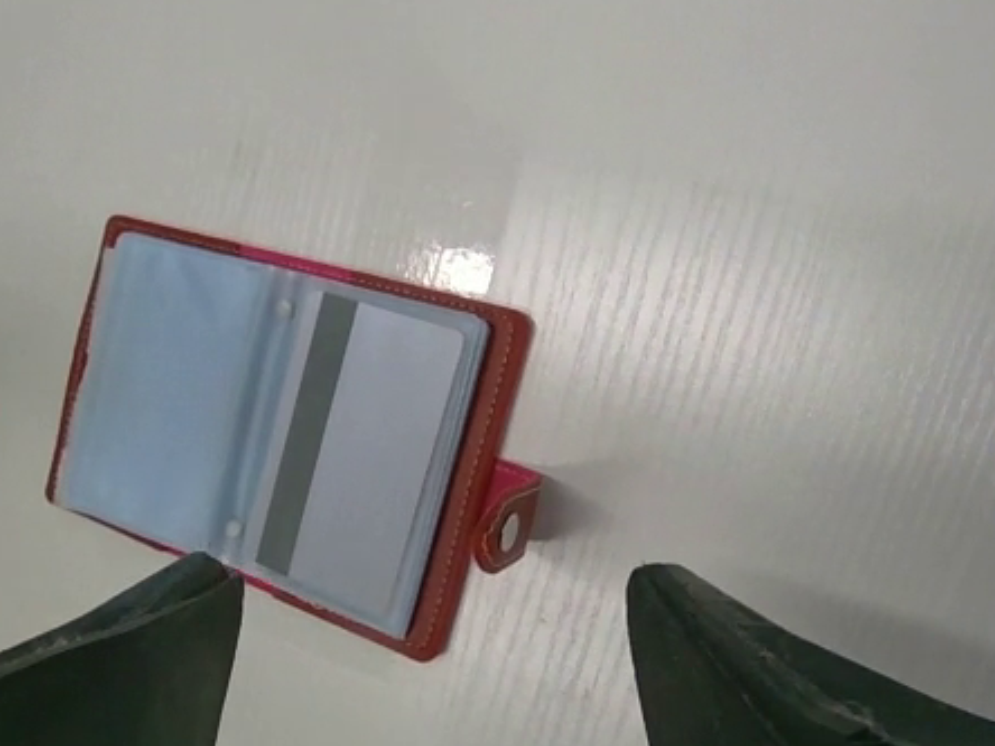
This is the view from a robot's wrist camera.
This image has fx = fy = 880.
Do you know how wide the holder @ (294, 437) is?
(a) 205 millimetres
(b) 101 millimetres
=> (b)
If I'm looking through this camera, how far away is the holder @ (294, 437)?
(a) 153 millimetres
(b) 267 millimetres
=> (b)
